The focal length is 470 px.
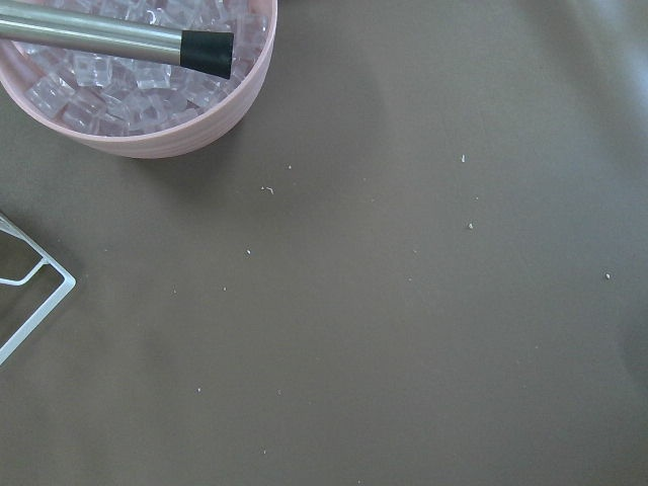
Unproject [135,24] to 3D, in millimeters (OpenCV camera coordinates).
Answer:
(-129, -151, 320)

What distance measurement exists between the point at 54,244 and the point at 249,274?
160 millimetres

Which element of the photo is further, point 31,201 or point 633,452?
point 31,201

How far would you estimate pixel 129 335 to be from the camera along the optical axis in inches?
14.20

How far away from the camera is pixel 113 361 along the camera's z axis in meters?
0.356

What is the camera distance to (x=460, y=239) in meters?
0.381

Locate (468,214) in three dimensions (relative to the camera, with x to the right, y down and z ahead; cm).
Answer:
(11.8, -2.6, 38.7)

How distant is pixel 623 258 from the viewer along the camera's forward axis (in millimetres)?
378

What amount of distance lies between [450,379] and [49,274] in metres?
0.321

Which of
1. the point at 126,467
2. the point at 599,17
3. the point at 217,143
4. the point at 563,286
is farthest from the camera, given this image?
the point at 599,17

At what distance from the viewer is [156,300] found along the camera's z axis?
1.207ft

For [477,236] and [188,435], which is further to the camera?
[477,236]

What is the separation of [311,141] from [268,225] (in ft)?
0.272

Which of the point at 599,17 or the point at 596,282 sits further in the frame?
the point at 599,17

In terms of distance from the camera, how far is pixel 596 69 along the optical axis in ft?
1.385

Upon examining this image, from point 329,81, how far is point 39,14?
22.1 centimetres

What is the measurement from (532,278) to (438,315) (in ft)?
0.265

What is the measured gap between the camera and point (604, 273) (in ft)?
1.228

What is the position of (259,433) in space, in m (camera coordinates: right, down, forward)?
(-0.047, 0.137, 0.343)

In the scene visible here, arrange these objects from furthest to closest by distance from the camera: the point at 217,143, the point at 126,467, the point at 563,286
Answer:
the point at 217,143 > the point at 563,286 > the point at 126,467

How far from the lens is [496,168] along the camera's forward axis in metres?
0.397

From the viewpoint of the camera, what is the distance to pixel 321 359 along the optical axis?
1.170 ft

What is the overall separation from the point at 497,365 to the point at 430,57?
27.1 centimetres
